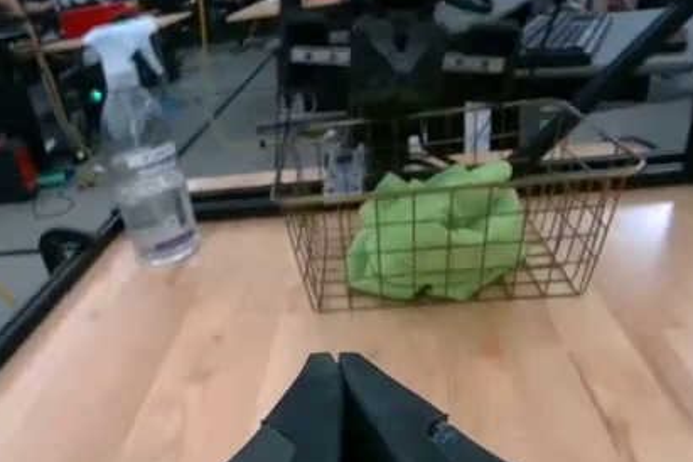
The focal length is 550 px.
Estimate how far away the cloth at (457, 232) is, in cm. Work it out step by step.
Real size ≈ 15.2 cm
Edge pixels: (353, 242), (521, 227)
Apparent size = √((521 - 353)² + (242 - 227)²) = 169 px
Depth = focal length × real size / apparent size = 550 × 15.2 / 169 = 49.5 cm
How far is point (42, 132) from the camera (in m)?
4.235
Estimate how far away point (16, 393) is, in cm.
47.5
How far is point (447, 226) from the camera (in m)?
0.459
